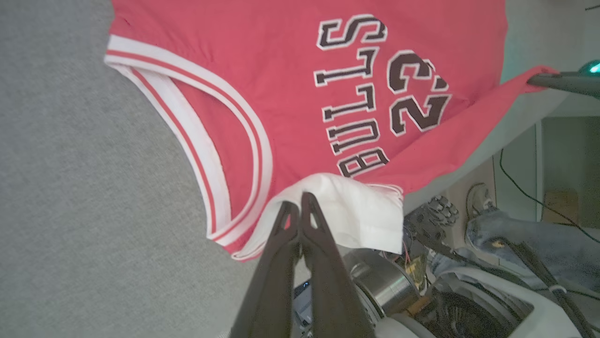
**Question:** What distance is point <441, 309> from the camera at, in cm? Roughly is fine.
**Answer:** 34 centimeters.

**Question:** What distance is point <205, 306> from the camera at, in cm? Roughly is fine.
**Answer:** 22 centimeters.

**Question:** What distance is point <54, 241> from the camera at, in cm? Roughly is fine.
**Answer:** 16 centimeters.

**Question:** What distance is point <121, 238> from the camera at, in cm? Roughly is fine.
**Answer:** 18 centimeters.

